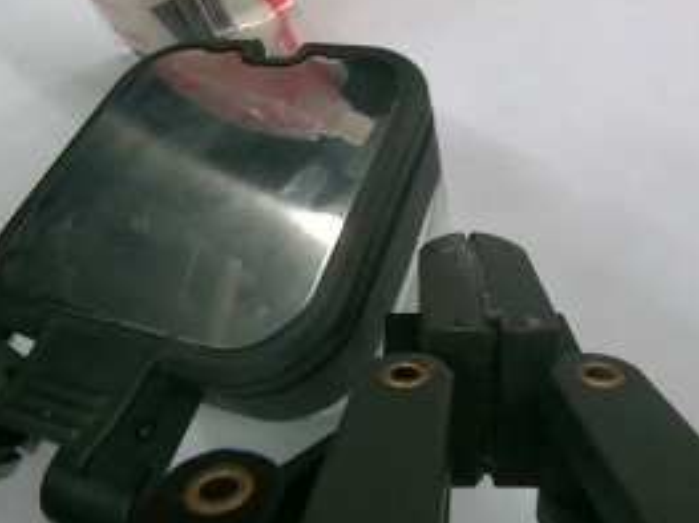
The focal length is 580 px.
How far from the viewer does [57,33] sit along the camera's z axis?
332mm

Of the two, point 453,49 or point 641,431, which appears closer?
point 641,431

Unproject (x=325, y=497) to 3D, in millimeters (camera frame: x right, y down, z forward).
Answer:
(-2, 21, 52)

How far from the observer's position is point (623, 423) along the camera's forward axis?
2.30 inches

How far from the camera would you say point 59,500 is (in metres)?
0.106

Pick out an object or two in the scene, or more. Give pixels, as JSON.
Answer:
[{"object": "lid", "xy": [203, 226]}]

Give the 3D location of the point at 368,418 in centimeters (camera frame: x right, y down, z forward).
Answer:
(0.2, 1.7, 6.3)

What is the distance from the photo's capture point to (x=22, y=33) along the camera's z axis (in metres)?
0.341

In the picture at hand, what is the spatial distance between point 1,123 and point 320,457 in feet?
0.975

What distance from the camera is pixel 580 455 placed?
0.195 feet

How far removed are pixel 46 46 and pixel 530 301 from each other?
33.1 cm

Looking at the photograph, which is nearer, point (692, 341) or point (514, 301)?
point (514, 301)

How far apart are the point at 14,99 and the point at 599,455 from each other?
0.330 m

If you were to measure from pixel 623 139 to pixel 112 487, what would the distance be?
18.5 centimetres

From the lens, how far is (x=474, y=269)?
0.092 meters

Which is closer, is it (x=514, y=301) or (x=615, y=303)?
(x=514, y=301)

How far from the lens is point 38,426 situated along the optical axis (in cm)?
10.7

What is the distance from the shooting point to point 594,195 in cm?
18.7
